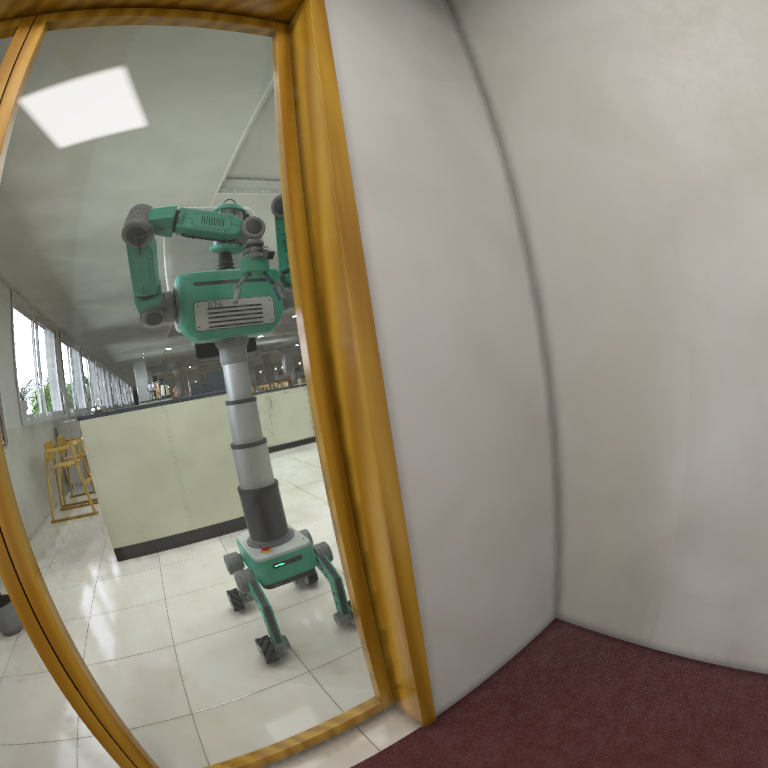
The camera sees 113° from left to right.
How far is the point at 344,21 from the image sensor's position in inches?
29.18

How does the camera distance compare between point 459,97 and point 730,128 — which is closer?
point 730,128

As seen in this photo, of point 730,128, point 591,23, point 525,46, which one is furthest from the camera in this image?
point 525,46

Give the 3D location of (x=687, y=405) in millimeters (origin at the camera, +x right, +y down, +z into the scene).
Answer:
(751, 53, 755)

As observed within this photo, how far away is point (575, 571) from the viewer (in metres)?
1.08

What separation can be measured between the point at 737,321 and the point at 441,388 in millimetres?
735

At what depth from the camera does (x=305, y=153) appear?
30.88 inches

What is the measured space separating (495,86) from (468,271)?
0.74 metres

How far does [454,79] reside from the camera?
0.97m

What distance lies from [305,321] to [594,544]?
3.479ft

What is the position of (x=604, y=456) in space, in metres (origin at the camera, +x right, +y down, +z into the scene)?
(0.630, 0.207, 0.974)

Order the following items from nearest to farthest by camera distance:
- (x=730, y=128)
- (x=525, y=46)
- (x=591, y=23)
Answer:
1. (x=730, y=128)
2. (x=591, y=23)
3. (x=525, y=46)

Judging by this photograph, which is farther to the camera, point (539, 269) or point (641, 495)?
point (539, 269)

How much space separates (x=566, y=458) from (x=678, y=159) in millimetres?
906

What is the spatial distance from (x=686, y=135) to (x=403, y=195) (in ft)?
2.43

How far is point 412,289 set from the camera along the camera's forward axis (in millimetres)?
818

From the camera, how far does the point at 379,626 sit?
2.831 ft

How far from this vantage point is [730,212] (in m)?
0.57

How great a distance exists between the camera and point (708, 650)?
0.66 metres

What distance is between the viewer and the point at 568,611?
1.11 meters

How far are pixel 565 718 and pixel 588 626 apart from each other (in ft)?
1.35

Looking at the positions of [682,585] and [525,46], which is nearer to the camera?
[682,585]

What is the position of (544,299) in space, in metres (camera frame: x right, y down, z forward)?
(0.476, -0.251, 1.067)
